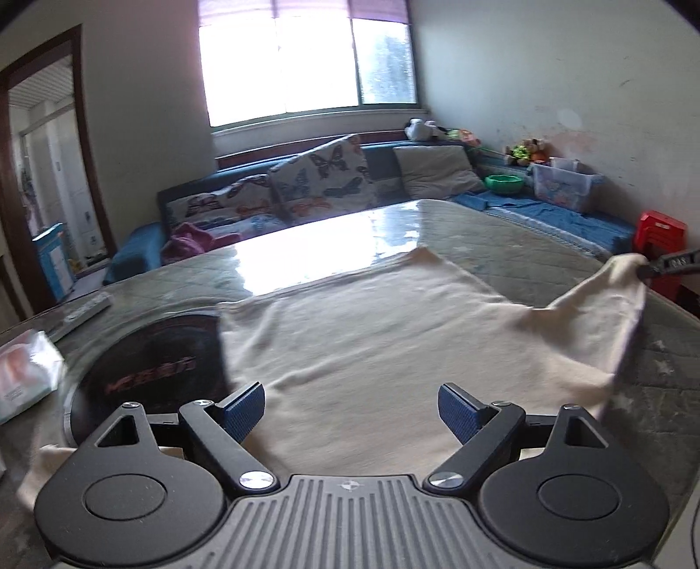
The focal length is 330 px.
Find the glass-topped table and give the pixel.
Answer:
(516, 244)

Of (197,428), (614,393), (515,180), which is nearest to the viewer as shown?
(197,428)

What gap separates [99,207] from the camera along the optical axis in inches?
57.73

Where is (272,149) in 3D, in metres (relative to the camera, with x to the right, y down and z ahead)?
(-0.558, -1.122, 2.065)

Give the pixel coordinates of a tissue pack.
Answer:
(22, 376)

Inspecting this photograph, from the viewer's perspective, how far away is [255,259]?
0.50m

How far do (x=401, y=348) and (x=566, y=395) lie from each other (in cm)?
14.2

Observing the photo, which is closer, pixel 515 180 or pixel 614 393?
pixel 614 393

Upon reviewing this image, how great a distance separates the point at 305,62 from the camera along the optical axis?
2201 mm

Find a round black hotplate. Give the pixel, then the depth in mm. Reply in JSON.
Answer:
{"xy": [153, 363], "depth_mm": 299}

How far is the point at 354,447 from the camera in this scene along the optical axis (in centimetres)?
19.2

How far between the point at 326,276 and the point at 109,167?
1.90 meters

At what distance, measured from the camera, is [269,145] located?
231.6 cm

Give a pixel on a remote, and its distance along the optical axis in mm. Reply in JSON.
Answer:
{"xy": [83, 313], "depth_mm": 388}

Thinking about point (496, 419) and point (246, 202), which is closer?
point (496, 419)

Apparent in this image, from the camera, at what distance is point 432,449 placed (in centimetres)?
18.0

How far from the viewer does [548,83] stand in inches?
59.18

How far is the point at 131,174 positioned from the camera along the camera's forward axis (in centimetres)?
149.0

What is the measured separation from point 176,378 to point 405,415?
0.22 metres

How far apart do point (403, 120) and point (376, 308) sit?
9.832 feet

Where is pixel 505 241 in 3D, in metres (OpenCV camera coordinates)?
(0.243, -0.105, 0.469)

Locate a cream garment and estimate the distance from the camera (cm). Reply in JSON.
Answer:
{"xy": [385, 332], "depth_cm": 29.4}
